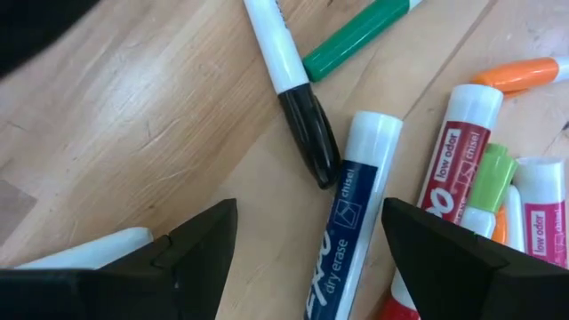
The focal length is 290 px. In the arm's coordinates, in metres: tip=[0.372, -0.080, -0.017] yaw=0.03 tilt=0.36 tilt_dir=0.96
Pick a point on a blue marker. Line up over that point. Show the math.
Blue marker: at (346, 221)
Where the gripper would land: (311, 211)
Gap right in the image ≈ 0.008 m
Gap up in the image ≈ 0.000 m
Image right, in the arm's axes = (cos(yaw), sin(yaw)) = (cos(0.03), sin(0.03)) = (1.000, 0.030)
Image up, in the arm's axes = (-sin(yaw), cos(yaw)) = (-0.030, 1.000)
Move = gap right * image right + gap up * image up = 0.008 * (1.000, 0.030) + 0.000 * (-0.030, 1.000) = (0.008, 0.000) m
Goal = tip + move = (0.372, -0.080) + (0.008, 0.000) = (0.380, -0.080) m
Length of the move = sqrt(0.008^2 + 0.000^2) = 0.008 m
Lined up to begin with (within 0.02 m)? 0.008 < 0.02, so yes
